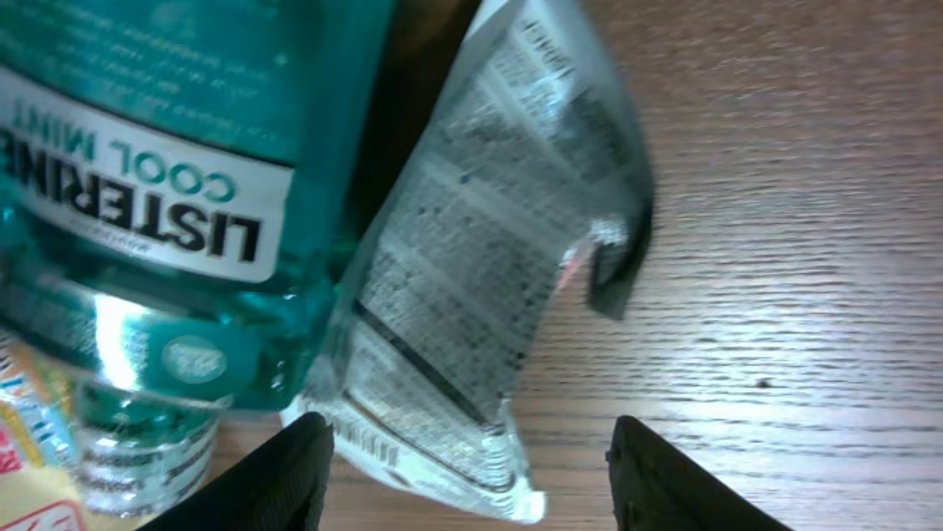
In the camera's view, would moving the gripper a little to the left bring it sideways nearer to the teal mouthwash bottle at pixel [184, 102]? yes
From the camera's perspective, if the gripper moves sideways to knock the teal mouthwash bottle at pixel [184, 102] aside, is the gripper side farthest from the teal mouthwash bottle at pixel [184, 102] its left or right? right
